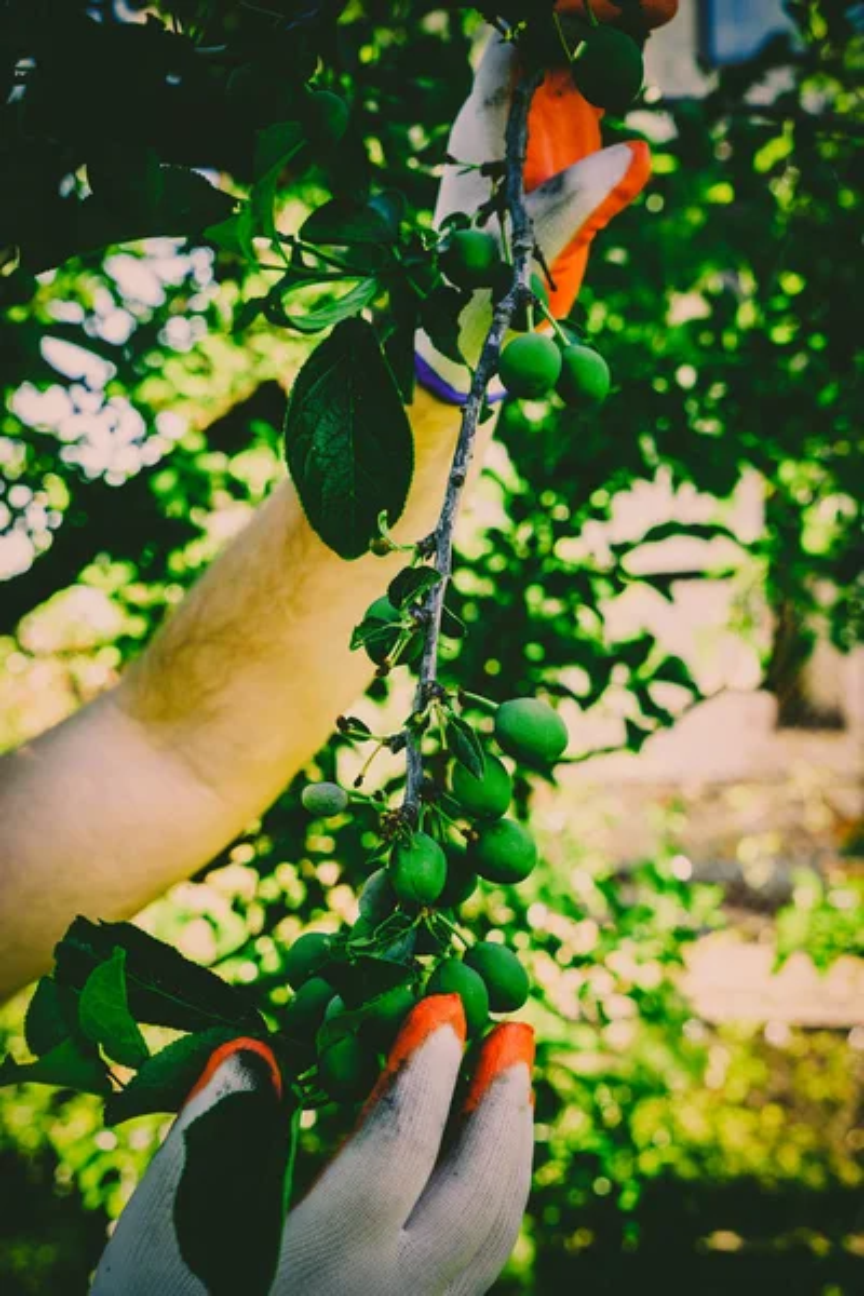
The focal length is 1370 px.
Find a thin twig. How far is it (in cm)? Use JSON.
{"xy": [474, 420], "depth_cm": 40.3}
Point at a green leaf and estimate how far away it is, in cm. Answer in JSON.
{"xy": [348, 439], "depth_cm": 43.8}
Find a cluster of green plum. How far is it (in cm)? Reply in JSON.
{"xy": [422, 914], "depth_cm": 39.4}
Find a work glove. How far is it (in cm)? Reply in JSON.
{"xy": [357, 1199], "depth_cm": 39.1}
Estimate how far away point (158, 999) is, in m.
0.39
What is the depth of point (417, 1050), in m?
0.39
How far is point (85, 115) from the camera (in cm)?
40.7
